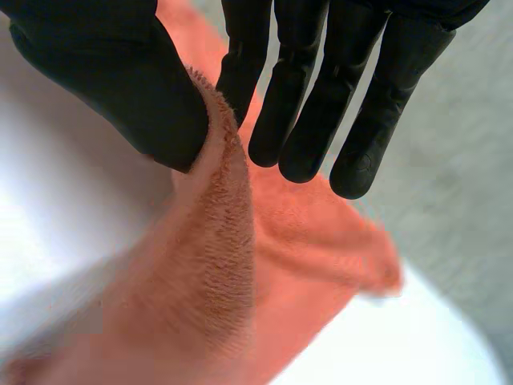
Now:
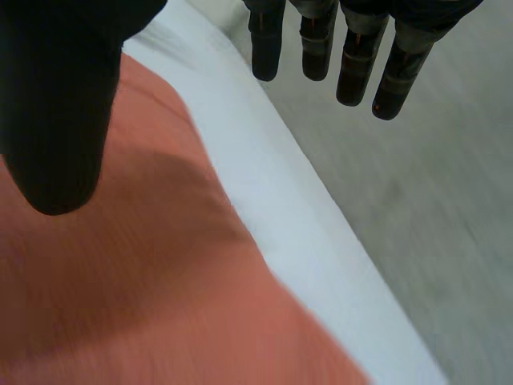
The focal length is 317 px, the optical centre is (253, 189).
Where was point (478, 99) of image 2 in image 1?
out of view
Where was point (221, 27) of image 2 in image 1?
out of view
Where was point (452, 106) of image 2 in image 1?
out of view
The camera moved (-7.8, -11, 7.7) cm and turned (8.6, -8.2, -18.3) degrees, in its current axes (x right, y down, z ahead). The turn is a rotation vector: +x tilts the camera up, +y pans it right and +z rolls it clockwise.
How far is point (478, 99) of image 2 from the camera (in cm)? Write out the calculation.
Same point in image 1: out of view, so can't triangulate
Depth by eye ≈ 53.3 cm
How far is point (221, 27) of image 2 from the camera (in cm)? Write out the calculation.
Same point in image 1: out of view, so can't triangulate
Depth by eye ≈ 80.1 cm
